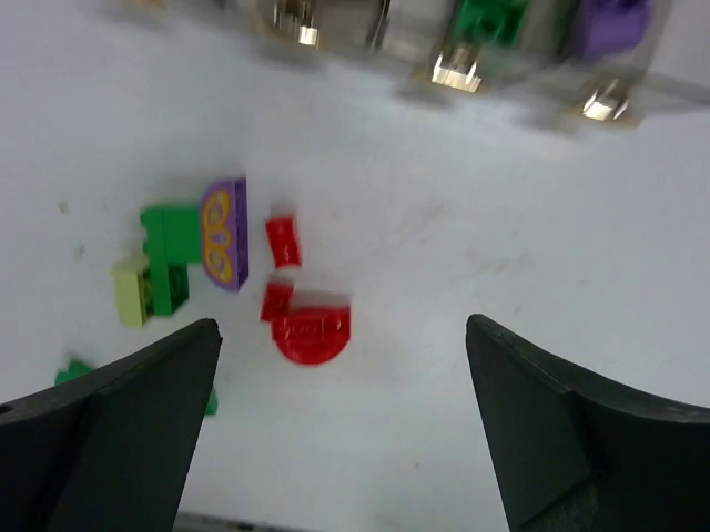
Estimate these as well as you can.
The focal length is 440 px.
(1) Suppose a tracker confused the two and placed the pale yellow-green lego at (131, 288) at the red lego at (282, 232)'s location. In the image, is its error toward the left or right?
Solution: Right.
(2) If the wrist camera were aimed at the pale yellow-green lego at (131, 288), which way should it pan to aim at the red lego at (282, 232), left or right?
Solution: Right.
